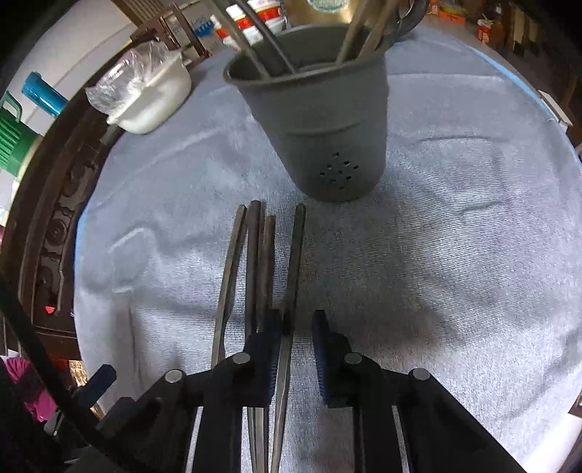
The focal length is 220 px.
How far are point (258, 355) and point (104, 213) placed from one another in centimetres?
37.9

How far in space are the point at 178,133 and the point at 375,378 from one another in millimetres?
345

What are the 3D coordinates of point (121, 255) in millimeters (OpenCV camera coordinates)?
(-215, -1, 217)

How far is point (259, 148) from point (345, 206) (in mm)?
101

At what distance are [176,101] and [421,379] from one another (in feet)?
1.464

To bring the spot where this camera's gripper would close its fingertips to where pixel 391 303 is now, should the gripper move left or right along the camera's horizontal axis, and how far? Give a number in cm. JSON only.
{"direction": "right", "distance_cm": 5.6}

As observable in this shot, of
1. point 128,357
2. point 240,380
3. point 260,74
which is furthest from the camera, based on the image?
point 128,357

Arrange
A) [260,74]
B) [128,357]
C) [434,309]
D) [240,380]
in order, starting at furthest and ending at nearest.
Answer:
[128,357] > [434,309] > [260,74] > [240,380]

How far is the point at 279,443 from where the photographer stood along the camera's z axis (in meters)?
0.114

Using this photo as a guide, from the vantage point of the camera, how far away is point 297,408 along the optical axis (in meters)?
0.120

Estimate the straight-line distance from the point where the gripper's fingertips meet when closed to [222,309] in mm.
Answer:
58

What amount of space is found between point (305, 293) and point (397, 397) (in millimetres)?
87

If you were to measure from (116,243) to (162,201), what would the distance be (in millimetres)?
102

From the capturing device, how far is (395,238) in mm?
132

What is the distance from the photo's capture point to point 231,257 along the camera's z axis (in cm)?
16.0

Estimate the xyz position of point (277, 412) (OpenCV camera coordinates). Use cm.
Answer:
(-1.1, 10.3, 12.1)

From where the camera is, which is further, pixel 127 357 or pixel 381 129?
pixel 127 357

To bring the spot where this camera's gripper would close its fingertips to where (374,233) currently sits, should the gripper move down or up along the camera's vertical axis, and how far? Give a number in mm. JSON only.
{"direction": "up", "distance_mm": 51}

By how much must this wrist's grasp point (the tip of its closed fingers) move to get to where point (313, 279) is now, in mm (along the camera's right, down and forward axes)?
(11, -22, 12)

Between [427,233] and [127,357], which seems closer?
[427,233]

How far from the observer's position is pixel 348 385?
0.071 metres

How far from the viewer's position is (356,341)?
0.403 feet

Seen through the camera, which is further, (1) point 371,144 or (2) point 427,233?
(2) point 427,233

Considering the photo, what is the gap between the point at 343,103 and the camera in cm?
7.2

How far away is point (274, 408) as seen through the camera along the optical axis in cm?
12.4

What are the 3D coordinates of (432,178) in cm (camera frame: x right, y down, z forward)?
(10.0, -5.7, 13.3)

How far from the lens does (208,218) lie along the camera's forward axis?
182 mm
